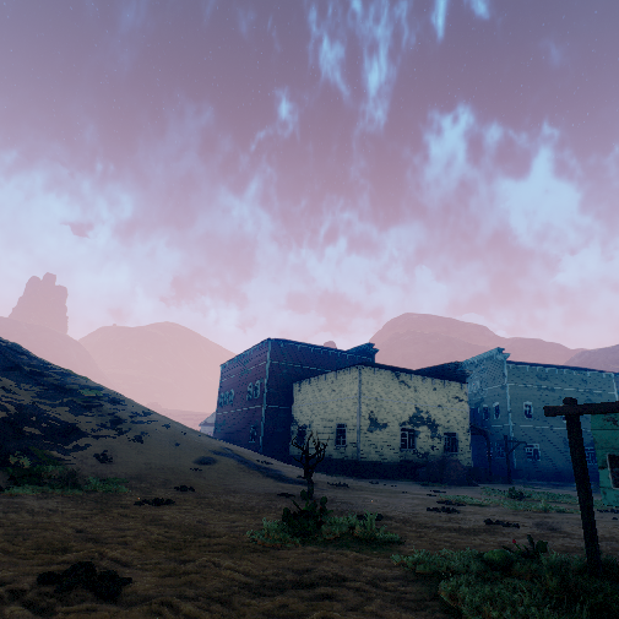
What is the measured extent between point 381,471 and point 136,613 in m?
24.1

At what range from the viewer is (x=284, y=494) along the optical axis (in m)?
11.4

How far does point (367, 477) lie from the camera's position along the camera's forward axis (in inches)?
955

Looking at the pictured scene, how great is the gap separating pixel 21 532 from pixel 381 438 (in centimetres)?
2266

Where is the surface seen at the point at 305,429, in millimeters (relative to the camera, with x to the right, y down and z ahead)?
(-318, 9802, 30946)

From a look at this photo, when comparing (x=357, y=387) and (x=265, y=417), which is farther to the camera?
(x=265, y=417)

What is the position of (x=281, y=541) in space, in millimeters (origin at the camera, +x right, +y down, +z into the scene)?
(-420, 3458, 5621)

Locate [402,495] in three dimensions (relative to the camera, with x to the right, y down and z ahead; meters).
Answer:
(3.27, 6.64, 13.59)

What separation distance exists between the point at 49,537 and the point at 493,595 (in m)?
5.54

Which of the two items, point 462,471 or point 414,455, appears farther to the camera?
point 414,455

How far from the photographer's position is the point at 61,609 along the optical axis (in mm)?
2992

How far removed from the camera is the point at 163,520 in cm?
685

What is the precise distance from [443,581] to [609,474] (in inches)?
105

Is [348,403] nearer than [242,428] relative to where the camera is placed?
Yes

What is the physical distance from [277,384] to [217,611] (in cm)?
3266

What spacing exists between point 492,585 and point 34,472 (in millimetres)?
10611

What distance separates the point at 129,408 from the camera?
20032 mm

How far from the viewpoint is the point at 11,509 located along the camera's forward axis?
266 inches

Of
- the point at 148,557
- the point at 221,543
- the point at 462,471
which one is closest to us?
the point at 148,557

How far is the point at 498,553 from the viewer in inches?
199

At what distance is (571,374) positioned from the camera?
4111 cm

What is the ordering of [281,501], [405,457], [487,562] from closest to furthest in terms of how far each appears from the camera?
[487,562]
[281,501]
[405,457]

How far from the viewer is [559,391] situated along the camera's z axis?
132 feet
